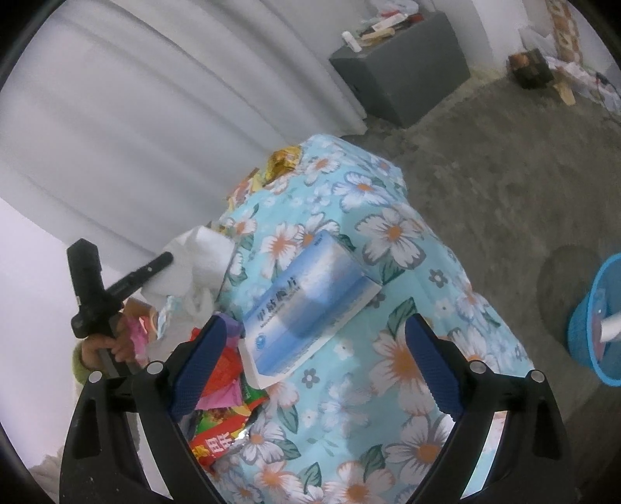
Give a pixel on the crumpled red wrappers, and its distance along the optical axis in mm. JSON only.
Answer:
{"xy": [221, 426], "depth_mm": 177}

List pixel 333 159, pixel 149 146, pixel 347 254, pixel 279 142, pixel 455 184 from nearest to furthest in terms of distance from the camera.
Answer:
pixel 347 254 < pixel 333 159 < pixel 455 184 < pixel 149 146 < pixel 279 142

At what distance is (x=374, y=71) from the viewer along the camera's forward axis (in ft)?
2.38

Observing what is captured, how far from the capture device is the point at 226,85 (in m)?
0.79

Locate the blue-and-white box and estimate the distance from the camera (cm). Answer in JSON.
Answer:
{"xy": [306, 310], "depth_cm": 18.2}

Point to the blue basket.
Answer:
(594, 321)

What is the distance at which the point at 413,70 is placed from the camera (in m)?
0.75

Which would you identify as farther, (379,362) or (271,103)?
(271,103)

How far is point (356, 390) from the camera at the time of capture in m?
0.14

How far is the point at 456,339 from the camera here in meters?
0.12

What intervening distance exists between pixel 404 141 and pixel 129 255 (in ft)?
4.83

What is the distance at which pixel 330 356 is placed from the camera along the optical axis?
0.546ft

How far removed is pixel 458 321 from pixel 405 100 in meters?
1.08

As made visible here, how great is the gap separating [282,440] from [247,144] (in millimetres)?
1114

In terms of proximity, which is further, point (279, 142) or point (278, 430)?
point (279, 142)

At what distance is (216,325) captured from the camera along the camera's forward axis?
9.7 centimetres

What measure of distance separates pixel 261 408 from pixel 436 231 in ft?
2.12

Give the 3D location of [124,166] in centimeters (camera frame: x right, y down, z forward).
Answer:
(-90.4, -41.8, 79.5)

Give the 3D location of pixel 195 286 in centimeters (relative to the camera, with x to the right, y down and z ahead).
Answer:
(-17.2, 4.5, 30.9)

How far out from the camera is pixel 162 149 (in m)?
0.84
